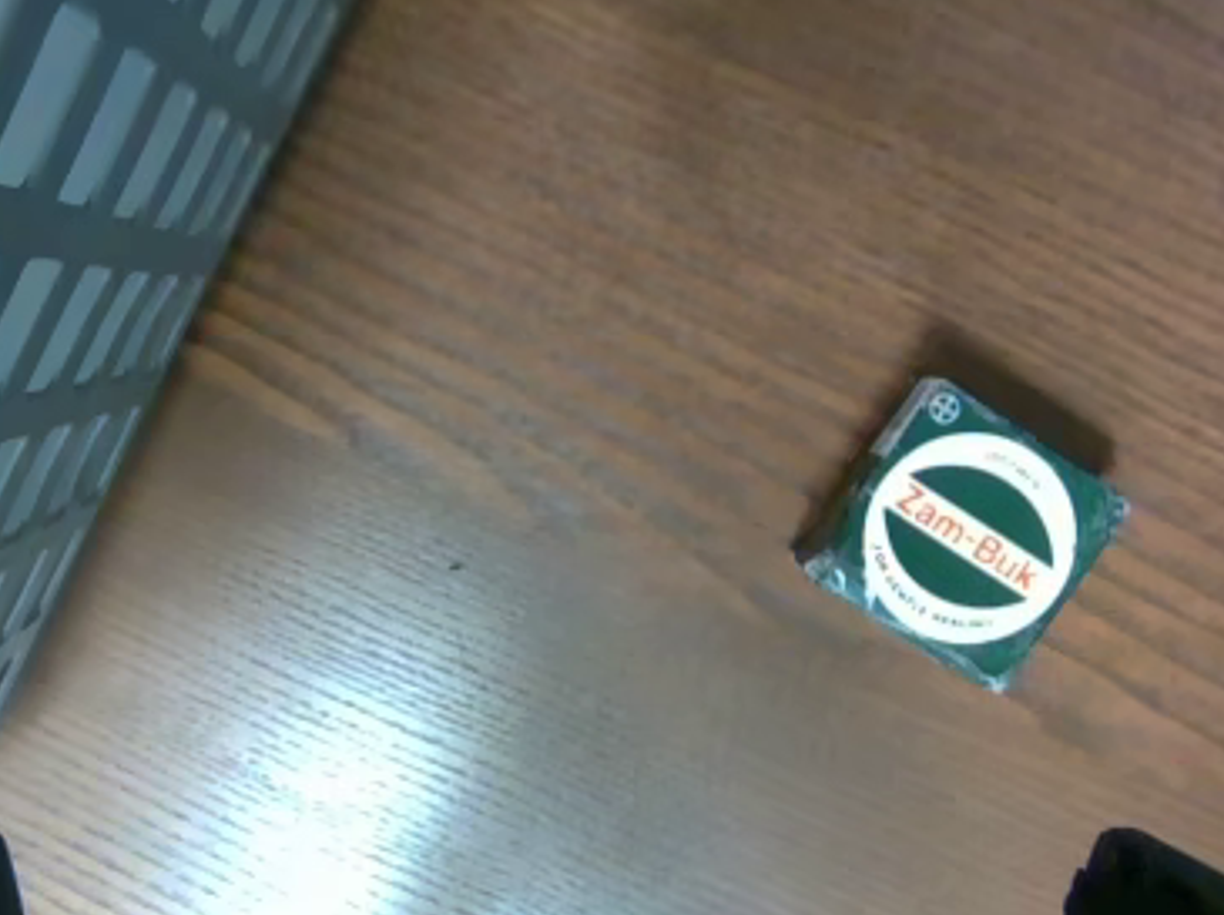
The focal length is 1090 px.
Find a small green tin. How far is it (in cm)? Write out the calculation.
Pixel: (970, 524)
Opposite edges: (859, 467), (1065, 600)
Size in the image = √((1065 - 859)² + (600 - 467)²) = 245 px
Real size ≈ 6.5 cm
Distance = focal length × real size / size in the image = 1090 × 6.5 / 245 = 28.9 cm
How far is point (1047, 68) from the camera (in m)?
0.299
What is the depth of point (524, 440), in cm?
32.0
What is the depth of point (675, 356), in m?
0.314
